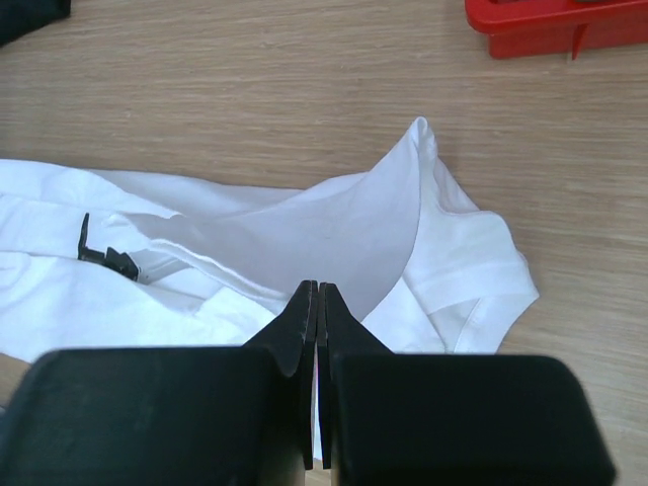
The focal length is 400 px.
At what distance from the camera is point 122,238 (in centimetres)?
44.7

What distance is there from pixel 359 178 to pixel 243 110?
0.151 meters

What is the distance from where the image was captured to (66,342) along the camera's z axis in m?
0.462

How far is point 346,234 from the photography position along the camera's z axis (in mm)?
317

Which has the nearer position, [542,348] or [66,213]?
[542,348]

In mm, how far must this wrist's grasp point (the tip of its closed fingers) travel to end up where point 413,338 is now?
195

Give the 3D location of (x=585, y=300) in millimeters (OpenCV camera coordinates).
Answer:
(187, 41, 282)

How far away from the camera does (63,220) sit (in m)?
0.485

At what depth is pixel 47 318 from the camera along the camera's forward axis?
1.561 feet

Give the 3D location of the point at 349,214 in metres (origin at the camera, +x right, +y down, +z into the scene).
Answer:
(0.020, -0.023, 0.326)

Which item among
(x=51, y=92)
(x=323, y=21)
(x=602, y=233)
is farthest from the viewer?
(x=51, y=92)

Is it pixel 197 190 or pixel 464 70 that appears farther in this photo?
pixel 197 190

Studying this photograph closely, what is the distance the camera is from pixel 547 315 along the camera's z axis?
0.950ft

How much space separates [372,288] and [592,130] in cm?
20.1

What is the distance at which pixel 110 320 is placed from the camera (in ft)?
1.444

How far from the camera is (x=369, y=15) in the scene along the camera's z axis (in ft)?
1.195

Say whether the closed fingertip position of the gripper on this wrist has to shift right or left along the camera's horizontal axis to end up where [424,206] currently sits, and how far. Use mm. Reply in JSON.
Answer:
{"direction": "right", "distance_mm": 83}

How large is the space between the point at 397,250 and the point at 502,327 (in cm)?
10.2

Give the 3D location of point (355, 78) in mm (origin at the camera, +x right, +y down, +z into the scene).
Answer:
(28, -151, 363)

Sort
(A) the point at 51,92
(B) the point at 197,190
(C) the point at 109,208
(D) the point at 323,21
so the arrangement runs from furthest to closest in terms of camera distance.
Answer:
1. (A) the point at 51,92
2. (C) the point at 109,208
3. (B) the point at 197,190
4. (D) the point at 323,21

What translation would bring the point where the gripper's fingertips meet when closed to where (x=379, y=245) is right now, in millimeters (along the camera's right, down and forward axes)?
(43, -16, 148)

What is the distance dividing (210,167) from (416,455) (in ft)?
1.345

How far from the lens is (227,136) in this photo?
40.8 cm

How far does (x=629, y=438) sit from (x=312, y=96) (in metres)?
0.381

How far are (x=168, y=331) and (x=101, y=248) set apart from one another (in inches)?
5.41

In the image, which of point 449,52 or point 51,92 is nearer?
point 449,52

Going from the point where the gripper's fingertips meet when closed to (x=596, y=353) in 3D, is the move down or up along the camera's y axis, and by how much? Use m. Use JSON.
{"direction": "down", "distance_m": 0.060}
